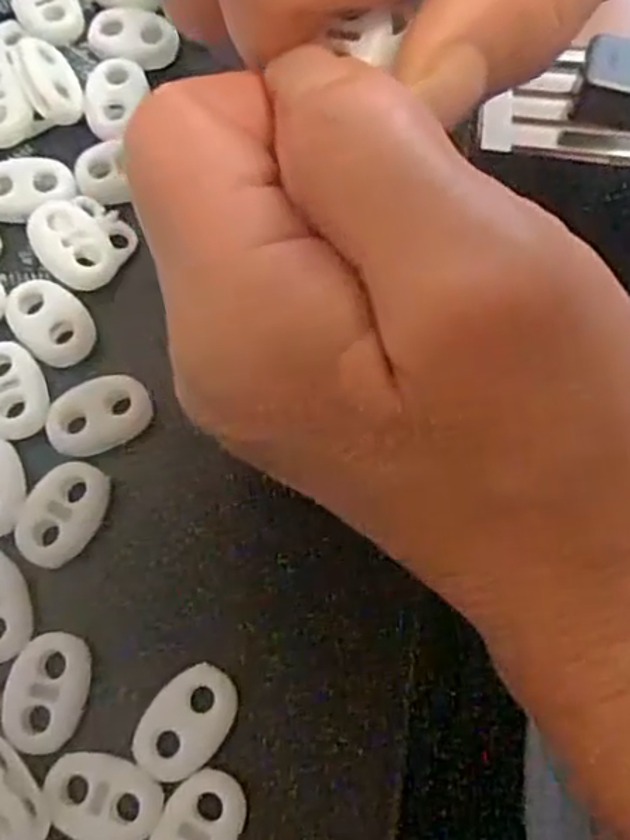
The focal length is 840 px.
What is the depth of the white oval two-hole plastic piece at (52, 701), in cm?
16.4
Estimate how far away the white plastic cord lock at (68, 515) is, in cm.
17.3
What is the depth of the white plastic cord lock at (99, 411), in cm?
18.1
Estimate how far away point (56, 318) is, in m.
0.19
